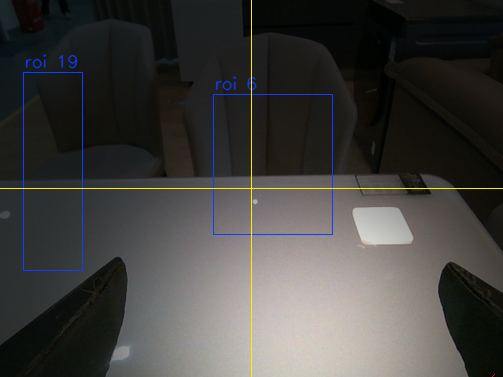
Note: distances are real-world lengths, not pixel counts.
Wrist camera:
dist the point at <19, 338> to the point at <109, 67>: 1.410 meters
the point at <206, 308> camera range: 0.549 meters
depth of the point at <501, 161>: 1.070 meters
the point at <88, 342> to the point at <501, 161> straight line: 1.243 meters
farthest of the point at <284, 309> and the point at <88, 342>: the point at <284, 309>
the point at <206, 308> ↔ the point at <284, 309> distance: 0.112 meters
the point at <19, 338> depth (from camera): 0.070 meters
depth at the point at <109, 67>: 1.325 meters
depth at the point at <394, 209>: 0.748 meters
